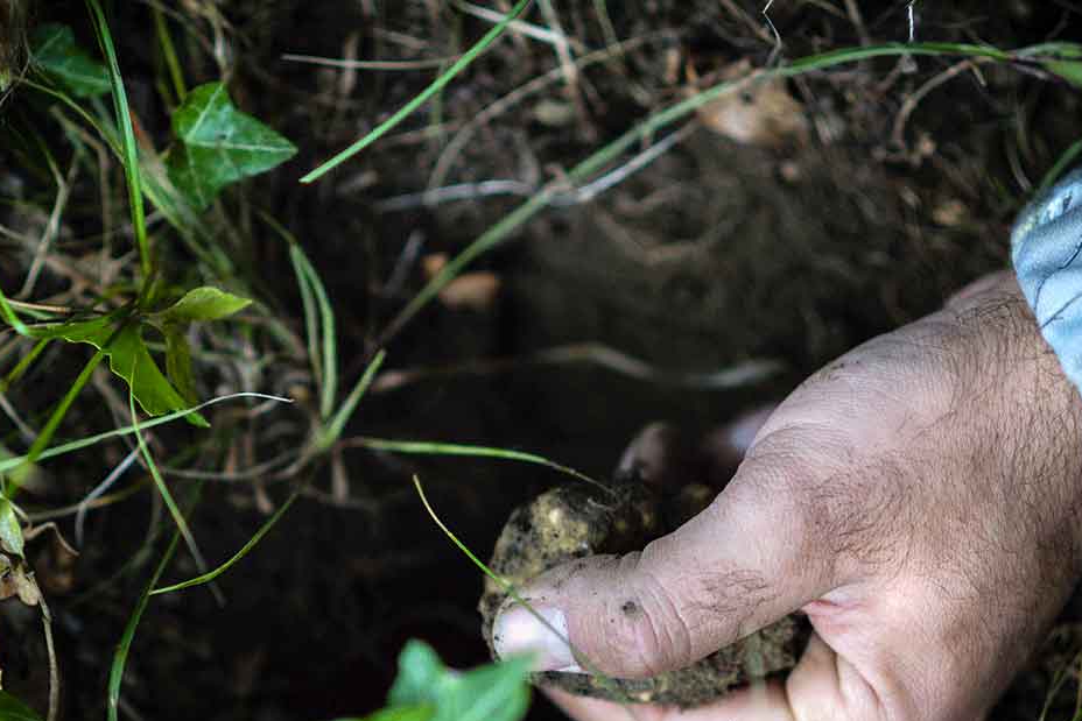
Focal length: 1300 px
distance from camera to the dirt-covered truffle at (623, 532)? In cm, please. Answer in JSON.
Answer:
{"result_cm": 23.7}
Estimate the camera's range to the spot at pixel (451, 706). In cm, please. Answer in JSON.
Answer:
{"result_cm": 16.9}
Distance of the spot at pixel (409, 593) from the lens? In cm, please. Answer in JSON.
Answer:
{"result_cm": 31.6}
